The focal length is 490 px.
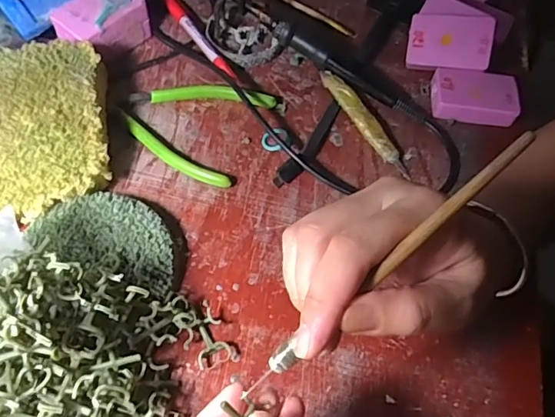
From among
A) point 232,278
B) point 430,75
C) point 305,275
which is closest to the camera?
point 305,275

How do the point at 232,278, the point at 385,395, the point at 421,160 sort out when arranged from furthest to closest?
the point at 421,160, the point at 232,278, the point at 385,395

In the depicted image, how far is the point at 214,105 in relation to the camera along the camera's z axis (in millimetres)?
414

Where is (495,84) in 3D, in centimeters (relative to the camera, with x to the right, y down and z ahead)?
(18.7, -10.7, 42.1)

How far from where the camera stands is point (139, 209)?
0.34 m

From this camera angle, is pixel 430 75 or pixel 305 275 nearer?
pixel 305 275

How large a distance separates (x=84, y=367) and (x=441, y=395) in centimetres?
21.2

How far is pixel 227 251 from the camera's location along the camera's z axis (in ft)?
1.14

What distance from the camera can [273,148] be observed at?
1.282 feet

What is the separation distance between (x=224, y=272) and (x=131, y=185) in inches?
3.98

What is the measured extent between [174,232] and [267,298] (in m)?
0.08

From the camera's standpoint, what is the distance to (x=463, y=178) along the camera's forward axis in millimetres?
393

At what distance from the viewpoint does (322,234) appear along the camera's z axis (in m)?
0.21

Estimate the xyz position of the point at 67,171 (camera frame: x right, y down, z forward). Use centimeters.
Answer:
(-14.2, -2.5, 33.2)

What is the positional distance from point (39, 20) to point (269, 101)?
200 mm

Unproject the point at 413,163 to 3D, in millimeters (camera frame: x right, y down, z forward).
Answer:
(110, -36, 396)

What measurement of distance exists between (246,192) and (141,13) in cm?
18.7

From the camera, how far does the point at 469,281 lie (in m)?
0.22

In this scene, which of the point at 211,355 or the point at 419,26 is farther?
the point at 419,26

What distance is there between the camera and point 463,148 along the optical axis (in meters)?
0.41

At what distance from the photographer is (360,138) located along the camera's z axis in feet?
1.33

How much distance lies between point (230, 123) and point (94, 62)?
11.3 cm

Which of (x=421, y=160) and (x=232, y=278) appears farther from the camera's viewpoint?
(x=421, y=160)
